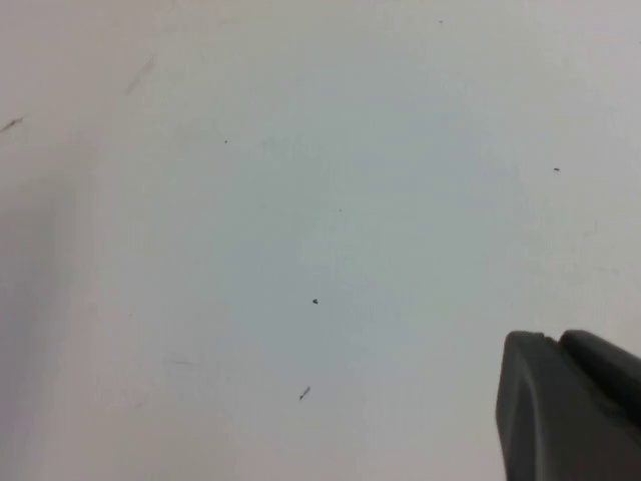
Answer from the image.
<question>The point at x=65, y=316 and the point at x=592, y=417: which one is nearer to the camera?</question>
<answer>The point at x=592, y=417.</answer>
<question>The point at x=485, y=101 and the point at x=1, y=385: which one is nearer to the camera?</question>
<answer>The point at x=1, y=385.</answer>
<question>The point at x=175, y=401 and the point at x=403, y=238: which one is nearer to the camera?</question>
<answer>The point at x=175, y=401.</answer>
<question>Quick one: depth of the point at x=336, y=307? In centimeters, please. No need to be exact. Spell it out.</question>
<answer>Thirty-two centimetres.</answer>
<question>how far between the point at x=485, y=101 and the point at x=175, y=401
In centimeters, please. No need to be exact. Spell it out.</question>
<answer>Twenty-seven centimetres.</answer>
